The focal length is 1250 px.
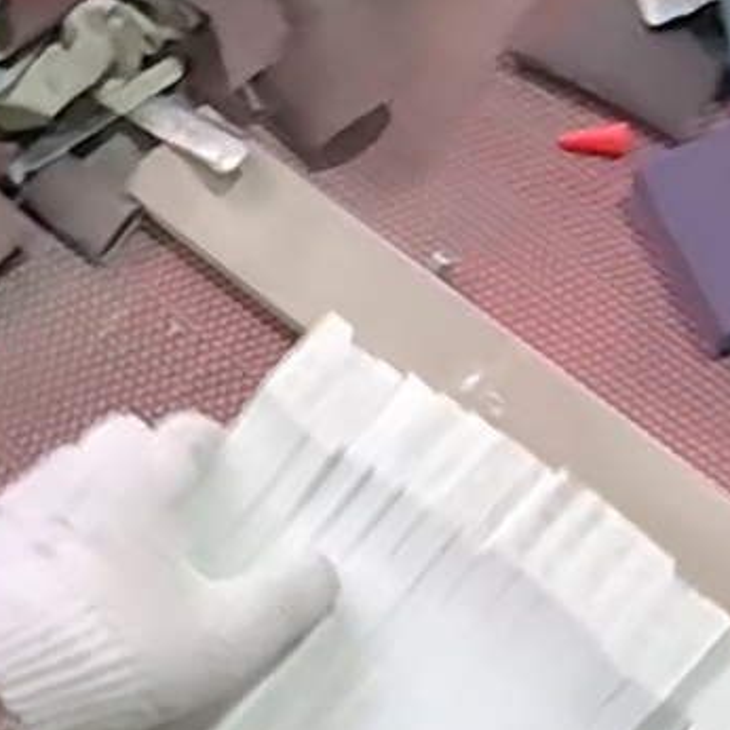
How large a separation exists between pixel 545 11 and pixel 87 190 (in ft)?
0.844

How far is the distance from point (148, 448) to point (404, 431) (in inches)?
3.56

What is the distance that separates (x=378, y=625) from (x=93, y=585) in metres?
0.106

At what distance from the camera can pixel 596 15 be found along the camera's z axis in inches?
26.18

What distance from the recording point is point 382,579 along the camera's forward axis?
1.448 ft

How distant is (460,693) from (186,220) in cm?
29.9

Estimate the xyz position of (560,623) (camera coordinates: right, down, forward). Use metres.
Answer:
(0.066, 0.087, 0.422)

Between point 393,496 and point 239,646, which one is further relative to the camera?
point 393,496

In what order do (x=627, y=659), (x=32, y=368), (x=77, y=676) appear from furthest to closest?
(x=32, y=368), (x=627, y=659), (x=77, y=676)

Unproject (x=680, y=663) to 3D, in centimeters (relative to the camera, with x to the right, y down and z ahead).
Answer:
(10.4, 9.8, 41.1)

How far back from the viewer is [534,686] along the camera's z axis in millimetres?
420

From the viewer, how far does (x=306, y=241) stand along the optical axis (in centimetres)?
61.4

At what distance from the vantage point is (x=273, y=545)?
0.449 m

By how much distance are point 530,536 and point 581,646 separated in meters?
0.041

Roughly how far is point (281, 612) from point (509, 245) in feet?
0.949

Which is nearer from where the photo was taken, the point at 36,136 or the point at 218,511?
the point at 218,511

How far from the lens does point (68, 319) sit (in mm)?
631

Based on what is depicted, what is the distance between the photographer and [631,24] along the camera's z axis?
661mm

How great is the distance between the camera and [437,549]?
439 mm

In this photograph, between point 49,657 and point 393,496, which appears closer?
point 49,657

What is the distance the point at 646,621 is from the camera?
0.416 m

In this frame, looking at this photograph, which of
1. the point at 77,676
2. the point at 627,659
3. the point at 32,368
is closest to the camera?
the point at 77,676

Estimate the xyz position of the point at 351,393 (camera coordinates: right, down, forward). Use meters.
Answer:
(-0.005, 0.010, 0.450)
